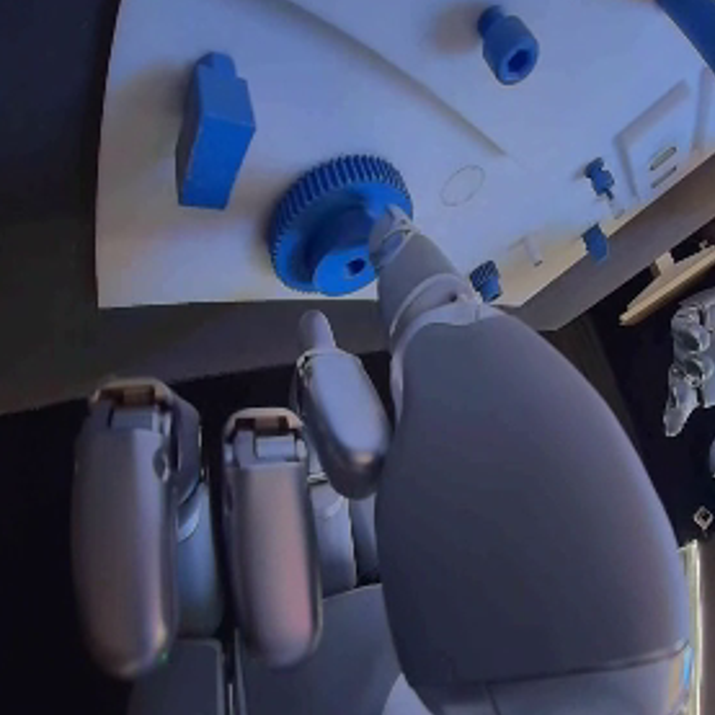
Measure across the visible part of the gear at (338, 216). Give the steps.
Physical size ≈ 5.4 cm
Edges: (296, 291), (374, 155)
Size in the image = √((374 − 296)² + (291 − 155)²) = 157 px
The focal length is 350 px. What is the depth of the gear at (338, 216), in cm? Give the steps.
Depth = focal length × physical size / size in the image = 350 × 5.4 / 157 = 12.0 cm
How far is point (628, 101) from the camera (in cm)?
13.8
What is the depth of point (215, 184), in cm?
6.6
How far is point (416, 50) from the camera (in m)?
0.07
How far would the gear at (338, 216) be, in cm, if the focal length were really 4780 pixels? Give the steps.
Depth = focal length × physical size / size in the image = 4780 × 5.4 / 157 = 164.4 cm
